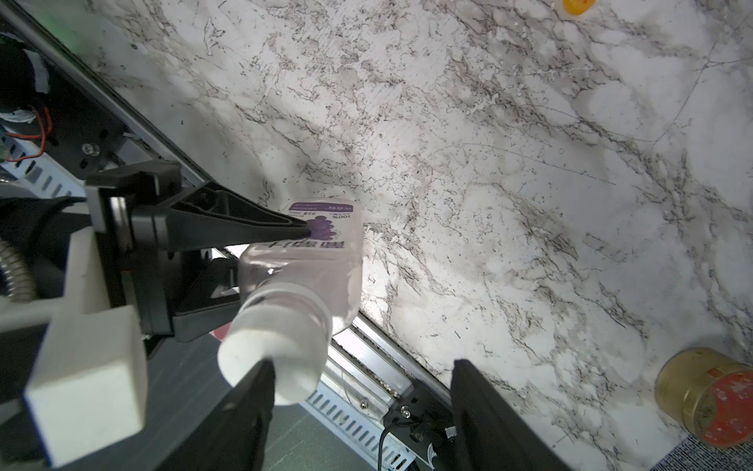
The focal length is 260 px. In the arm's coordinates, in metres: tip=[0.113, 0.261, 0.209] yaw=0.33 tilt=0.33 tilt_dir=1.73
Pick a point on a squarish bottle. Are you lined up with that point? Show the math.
Squarish bottle: pixel (310, 261)
Going straight down, the gripper lands at: (362, 300)
Offset right in the picture ≈ -0.031 m
Offset up in the picture ≈ 0.023 m
Picture right, in the arm's axes = (cos(yaw), sin(yaw)) = (cos(0.33), sin(0.33)) = (0.946, 0.324)
Picture up, in the arm's axes = (-sin(yaw), cos(yaw)) = (-0.324, 0.946)
Move = offset right * picture right + offset up * picture up = -0.031 * (0.946, 0.324) + 0.023 * (-0.324, 0.946) = (-0.037, 0.012) m
New position = tip + move = (0.113, 0.261) + (-0.037, 0.012) = (0.076, 0.273) m
Distance to move = sqrt((-0.037)^2 + 0.012^2) = 0.039 m
Lined up (within 0.02 m)? 0.039 >= 0.02, so no
